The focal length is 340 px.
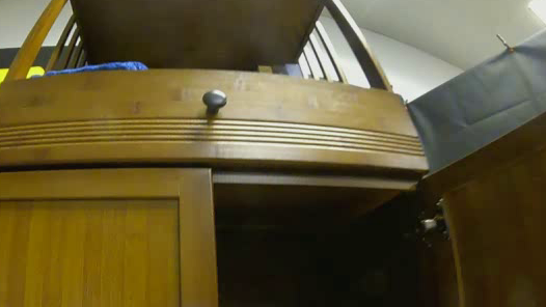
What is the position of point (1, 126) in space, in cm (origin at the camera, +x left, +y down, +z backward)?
(31.6, -5.8, -30.3)

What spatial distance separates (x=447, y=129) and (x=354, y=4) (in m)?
1.415

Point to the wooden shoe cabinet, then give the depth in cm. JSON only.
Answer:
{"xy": [201, 134], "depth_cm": 36.2}

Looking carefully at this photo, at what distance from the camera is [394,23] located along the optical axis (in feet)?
7.486

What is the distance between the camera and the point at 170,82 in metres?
0.398

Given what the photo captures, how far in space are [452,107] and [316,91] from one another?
3.579 feet

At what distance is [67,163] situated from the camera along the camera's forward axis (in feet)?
0.990

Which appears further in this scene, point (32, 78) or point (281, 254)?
point (281, 254)

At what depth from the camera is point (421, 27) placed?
2.288 meters

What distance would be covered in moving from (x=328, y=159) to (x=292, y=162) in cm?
4.5

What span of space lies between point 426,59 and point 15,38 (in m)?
2.735

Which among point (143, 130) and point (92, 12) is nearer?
point (143, 130)

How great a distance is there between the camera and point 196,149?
0.348 meters

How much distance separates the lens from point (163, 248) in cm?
28.4

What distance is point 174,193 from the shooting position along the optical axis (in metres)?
0.315

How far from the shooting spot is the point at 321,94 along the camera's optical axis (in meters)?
0.450

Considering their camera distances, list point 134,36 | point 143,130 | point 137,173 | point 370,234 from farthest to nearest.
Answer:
point 134,36 > point 370,234 > point 143,130 > point 137,173

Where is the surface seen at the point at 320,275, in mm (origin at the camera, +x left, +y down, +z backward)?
(-118, 306, -706)
